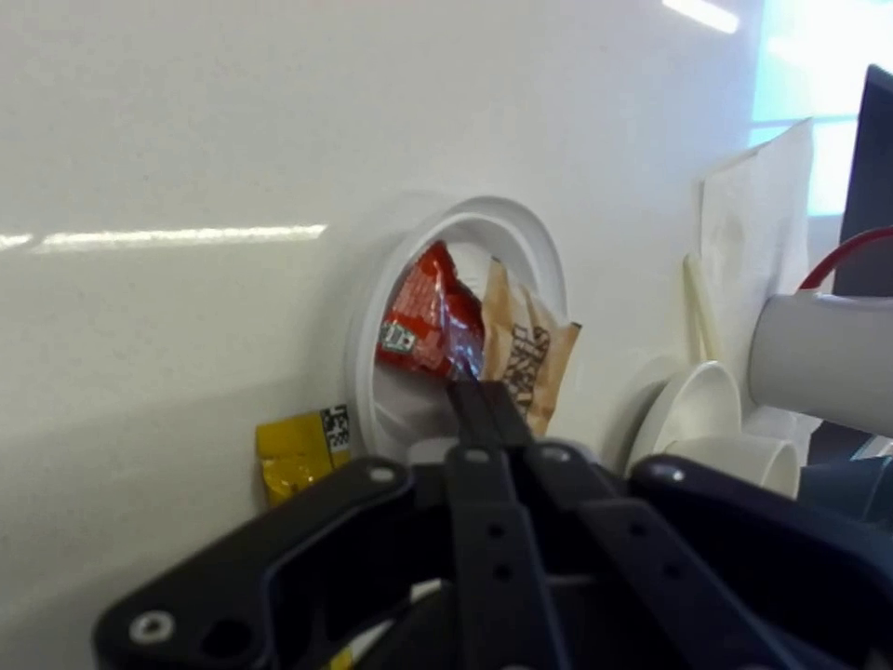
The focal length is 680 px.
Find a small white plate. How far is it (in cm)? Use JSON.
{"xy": [413, 406], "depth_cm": 18.6}
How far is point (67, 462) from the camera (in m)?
0.131
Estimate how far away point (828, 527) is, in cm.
10.5
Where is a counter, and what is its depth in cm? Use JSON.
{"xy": [81, 373], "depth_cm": 13.1}
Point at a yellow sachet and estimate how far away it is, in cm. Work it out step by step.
Pixel: (295, 457)
Opposite edges: (260, 467), (348, 444)
Span in pixels = sqrt((348 - 260)^2 + (467 - 444)^2) = 91 px
True span: about 2.4 cm
Distance from the camera = focal length * true span / span in pixels = 680 * 2.4 / 91 = 17.9 cm
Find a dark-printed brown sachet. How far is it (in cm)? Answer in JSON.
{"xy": [523, 336], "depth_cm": 19.6}
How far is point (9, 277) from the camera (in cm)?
12.0
